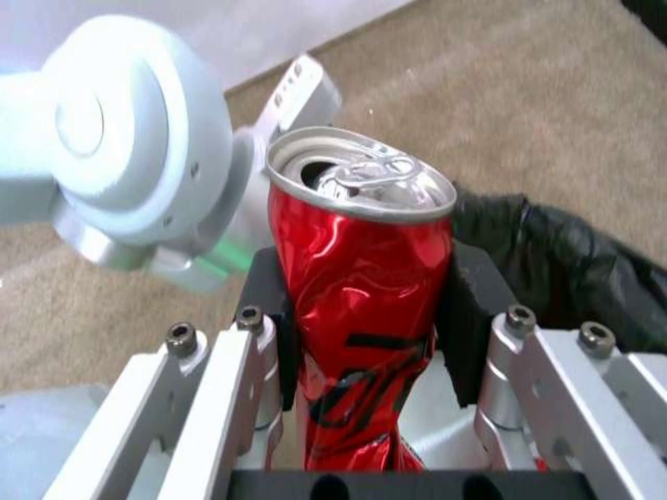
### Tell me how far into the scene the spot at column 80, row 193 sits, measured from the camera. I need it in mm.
164 mm

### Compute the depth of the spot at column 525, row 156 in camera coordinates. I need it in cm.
62.2 cm

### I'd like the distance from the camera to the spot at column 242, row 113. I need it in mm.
793 mm

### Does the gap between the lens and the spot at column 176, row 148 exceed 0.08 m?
yes

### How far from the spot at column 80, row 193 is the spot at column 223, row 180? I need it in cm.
6.9 cm

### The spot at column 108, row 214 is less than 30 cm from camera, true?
yes

